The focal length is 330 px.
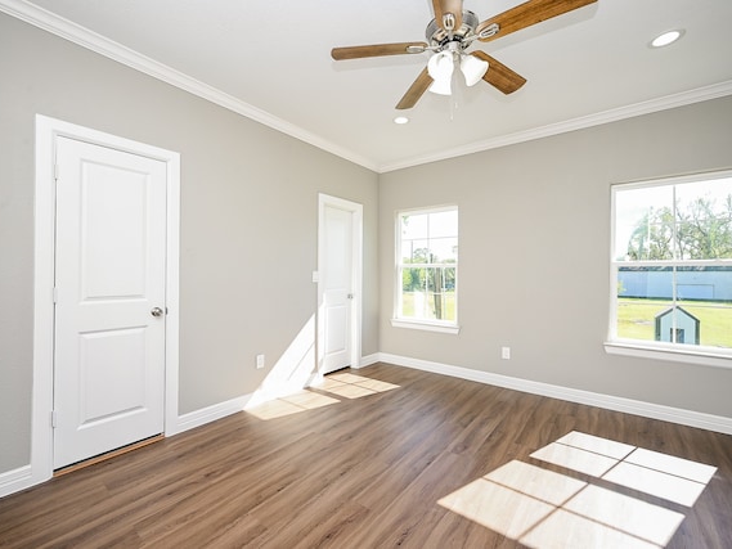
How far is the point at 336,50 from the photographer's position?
1.68 metres

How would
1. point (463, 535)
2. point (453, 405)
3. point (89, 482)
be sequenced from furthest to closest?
point (453, 405), point (89, 482), point (463, 535)

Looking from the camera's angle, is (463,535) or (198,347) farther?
(198,347)

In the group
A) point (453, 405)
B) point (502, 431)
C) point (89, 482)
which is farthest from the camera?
point (453, 405)

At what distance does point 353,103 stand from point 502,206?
1992 mm

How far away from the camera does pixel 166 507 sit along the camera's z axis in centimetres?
179

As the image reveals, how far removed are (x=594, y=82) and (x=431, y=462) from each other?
3158 millimetres

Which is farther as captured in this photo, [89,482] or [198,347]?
[198,347]

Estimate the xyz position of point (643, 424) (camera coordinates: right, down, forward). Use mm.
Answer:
(2347, 1273, 2844)

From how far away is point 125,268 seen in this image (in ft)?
7.60

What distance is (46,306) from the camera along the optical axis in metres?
1.98

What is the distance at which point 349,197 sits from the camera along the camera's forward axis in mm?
4286

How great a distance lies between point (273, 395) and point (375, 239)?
97.3 inches

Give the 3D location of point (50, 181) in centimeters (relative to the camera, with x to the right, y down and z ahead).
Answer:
(-192, -56, 199)

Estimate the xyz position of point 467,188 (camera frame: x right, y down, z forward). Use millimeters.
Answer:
(1223, -1043, 4030)

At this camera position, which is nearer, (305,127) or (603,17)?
(603,17)

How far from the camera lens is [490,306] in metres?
3.86

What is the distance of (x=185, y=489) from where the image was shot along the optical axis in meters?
1.94

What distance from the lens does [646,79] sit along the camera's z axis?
262 cm

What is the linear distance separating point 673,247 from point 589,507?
94.6 inches

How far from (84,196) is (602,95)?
4.05 meters

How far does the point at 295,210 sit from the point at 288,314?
1111 millimetres

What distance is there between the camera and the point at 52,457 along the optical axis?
1999 mm
